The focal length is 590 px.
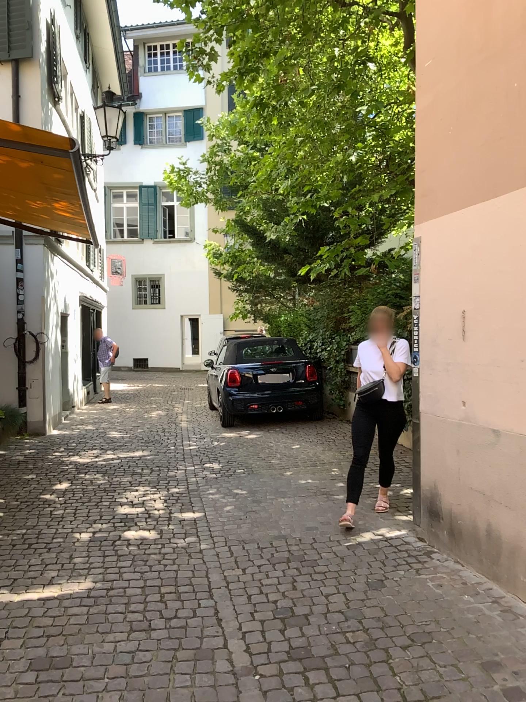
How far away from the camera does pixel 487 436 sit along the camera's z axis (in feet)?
10.9

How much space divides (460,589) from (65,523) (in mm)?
2871

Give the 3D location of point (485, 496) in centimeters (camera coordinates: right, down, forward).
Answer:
(127, 84, 335)

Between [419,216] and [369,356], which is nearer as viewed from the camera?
[419,216]

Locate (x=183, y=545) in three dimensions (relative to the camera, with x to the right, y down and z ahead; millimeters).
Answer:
(-552, 1346, 4008)

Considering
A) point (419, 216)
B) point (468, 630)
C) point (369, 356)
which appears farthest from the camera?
point (369, 356)

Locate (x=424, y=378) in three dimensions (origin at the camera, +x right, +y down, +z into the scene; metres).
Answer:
(1.09, 0.20, 3.96)

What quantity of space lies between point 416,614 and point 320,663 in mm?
652

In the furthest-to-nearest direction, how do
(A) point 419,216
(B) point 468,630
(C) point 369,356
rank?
(C) point 369,356
(A) point 419,216
(B) point 468,630

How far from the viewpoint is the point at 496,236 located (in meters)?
3.23

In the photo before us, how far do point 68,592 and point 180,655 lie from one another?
3.09 ft

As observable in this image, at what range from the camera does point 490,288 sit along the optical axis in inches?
130

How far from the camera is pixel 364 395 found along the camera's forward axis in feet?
14.6

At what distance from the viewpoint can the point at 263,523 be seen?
443 centimetres

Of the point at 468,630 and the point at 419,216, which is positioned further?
the point at 419,216

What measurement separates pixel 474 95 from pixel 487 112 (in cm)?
19

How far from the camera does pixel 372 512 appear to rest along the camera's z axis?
14.9 ft

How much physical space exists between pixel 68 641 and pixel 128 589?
1.92ft

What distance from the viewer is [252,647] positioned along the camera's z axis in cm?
272

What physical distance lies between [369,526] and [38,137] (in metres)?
3.53

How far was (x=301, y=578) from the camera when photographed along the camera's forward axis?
3.44m

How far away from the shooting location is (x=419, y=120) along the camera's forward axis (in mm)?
4020
